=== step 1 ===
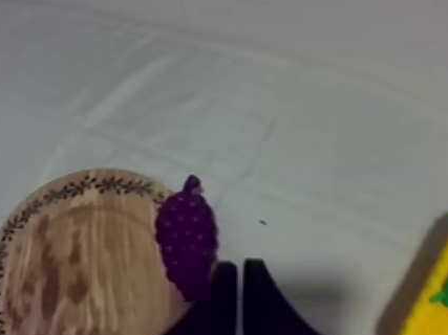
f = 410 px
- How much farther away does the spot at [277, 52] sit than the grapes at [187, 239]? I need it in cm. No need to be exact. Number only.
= 18
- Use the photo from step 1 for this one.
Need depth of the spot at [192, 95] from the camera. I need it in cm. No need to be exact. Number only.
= 54
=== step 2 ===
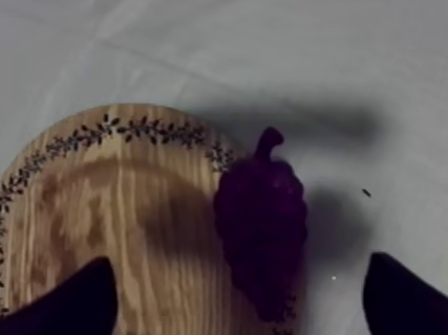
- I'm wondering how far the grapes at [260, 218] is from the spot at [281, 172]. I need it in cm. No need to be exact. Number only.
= 3
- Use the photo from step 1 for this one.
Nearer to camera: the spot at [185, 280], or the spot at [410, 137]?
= spot at [185, 280]
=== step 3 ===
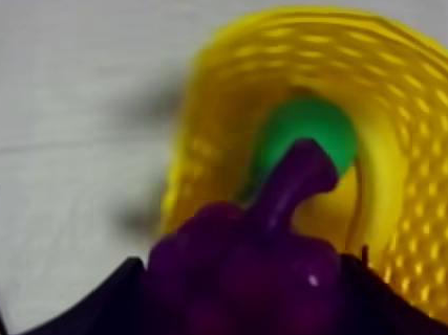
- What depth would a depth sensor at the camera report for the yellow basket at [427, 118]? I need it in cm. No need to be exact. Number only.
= 25
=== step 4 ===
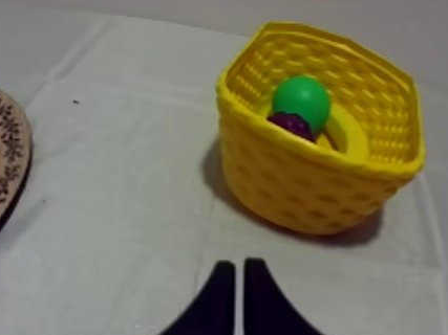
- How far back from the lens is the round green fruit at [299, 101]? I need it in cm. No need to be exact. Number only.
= 40
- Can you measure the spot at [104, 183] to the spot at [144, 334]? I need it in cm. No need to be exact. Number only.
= 15
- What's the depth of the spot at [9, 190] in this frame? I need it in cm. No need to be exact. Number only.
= 31
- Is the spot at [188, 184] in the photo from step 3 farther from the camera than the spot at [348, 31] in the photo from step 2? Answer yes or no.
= no
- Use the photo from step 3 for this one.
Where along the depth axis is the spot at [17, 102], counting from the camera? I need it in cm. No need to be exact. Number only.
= 31
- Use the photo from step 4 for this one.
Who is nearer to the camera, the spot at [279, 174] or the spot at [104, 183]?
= spot at [279, 174]
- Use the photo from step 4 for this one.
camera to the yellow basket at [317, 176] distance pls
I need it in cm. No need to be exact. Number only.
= 29
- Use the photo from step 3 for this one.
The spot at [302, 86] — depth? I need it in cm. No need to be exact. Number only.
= 28
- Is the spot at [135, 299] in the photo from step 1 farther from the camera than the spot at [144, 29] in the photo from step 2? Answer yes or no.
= yes
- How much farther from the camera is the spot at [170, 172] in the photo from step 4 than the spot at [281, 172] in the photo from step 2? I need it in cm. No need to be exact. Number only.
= 12
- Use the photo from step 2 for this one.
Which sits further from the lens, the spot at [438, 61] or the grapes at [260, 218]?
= spot at [438, 61]
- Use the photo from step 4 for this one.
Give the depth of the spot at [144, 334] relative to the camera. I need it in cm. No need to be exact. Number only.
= 26
